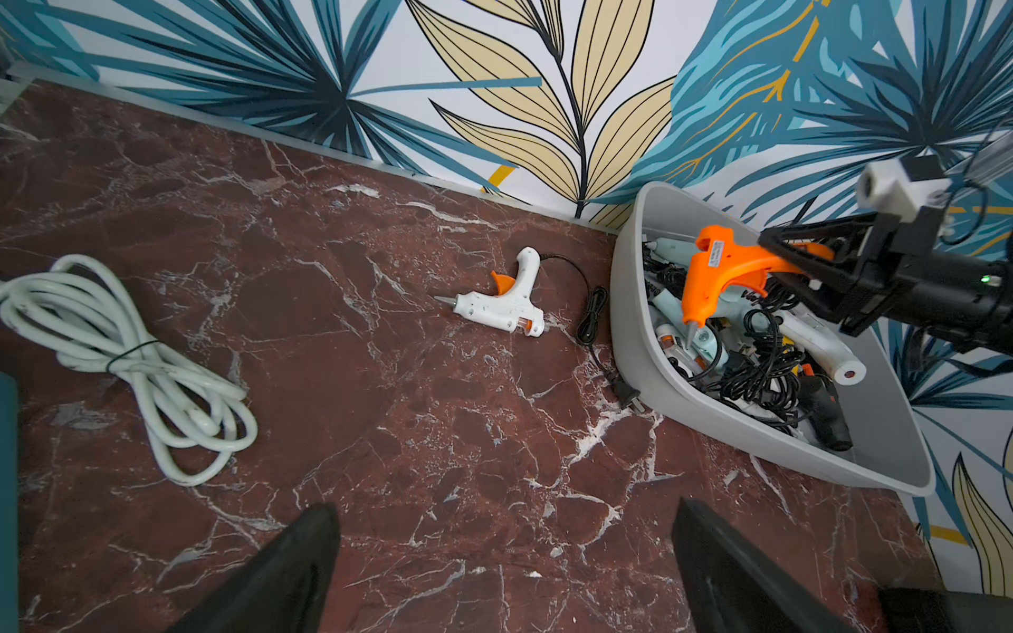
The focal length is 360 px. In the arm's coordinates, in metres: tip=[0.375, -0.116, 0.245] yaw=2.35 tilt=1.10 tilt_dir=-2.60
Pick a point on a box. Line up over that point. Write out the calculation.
Box: at (630, 340)
Spot straight below the gripper: (380, 545)
Error right in the image: about 0.229 m
Error up in the image: about 0.184 m
Image right, in the arm's axes = (cos(yaw), sin(yaw)) = (cos(2.35), sin(2.35)) = (-0.703, 0.711)
Image up, in the arm's axes = (-sin(yaw), cos(yaw)) = (-0.711, -0.703)
Move = error right * image right + error up * image up = 0.229 * (-0.703, 0.711) + 0.184 * (-0.711, -0.703) = (-0.292, 0.033) m
Target = tip + move = (0.375, -0.116) + (-0.292, 0.033) = (0.083, -0.083) m
Distance to move = sqrt((-0.292)^2 + 0.033^2) = 0.294 m
Already lined up (within 0.02 m)? 0.294 >= 0.02, so no
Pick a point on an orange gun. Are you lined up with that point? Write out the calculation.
Orange gun: at (714, 274)
Spot straight below the gripper: (380, 545)
Error right in the image: about 0.255 m
Error up in the image: about 0.209 m
Image right, in the arm's axes = (cos(yaw), sin(yaw)) = (cos(2.35), sin(2.35)) = (-0.703, 0.711)
Image up, in the arm's axes = (-sin(yaw), cos(yaw)) = (-0.711, -0.703)
Move = error right * image right + error up * image up = 0.255 * (-0.703, 0.711) + 0.209 * (-0.711, -0.703) = (-0.328, 0.034) m
Target = tip + move = (0.375, -0.116) + (-0.328, 0.034) = (0.047, -0.082) m
Distance to move = sqrt((-0.328)^2 + 0.034^2) = 0.330 m
Lined up (within 0.02 m)? 0.330 >= 0.02, so no
